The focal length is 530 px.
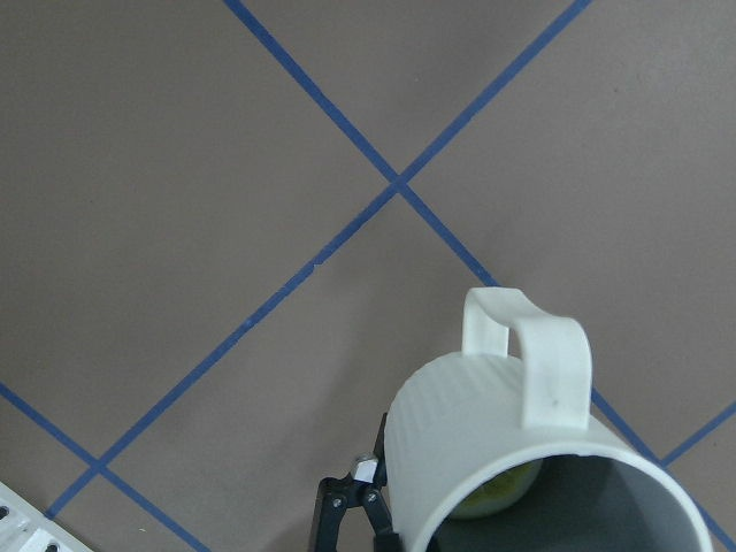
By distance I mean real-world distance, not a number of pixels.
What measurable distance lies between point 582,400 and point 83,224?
0.432 meters

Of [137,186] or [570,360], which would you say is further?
[137,186]

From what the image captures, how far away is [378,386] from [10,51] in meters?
0.421

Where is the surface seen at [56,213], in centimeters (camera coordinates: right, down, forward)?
(-26.7, -5.7, 45.8)

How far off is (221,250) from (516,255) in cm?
26.5

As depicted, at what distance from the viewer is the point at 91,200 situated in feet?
1.499

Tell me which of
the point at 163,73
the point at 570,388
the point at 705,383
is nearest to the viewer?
the point at 570,388

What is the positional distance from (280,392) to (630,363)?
33.8 centimetres

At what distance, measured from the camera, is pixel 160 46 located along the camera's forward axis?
0.430 m

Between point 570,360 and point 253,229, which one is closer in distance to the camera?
point 570,360

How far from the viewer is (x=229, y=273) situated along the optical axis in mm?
478

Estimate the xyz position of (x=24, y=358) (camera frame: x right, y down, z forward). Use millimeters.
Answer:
(-315, 73, 489)

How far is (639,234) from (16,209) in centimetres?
54.8

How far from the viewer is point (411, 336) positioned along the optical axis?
19.67 inches

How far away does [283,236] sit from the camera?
47.2 centimetres

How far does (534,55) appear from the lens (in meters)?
0.444

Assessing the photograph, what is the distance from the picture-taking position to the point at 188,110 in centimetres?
44.3

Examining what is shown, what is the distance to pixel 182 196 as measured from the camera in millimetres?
459

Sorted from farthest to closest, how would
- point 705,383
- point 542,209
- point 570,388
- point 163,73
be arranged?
point 705,383
point 542,209
point 163,73
point 570,388

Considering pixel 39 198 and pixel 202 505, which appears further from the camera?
pixel 202 505

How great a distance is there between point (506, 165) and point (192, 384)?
0.349 metres

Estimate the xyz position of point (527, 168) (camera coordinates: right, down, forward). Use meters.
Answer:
(0.138, -0.096, 0.466)

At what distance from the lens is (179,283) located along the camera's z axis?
0.478m
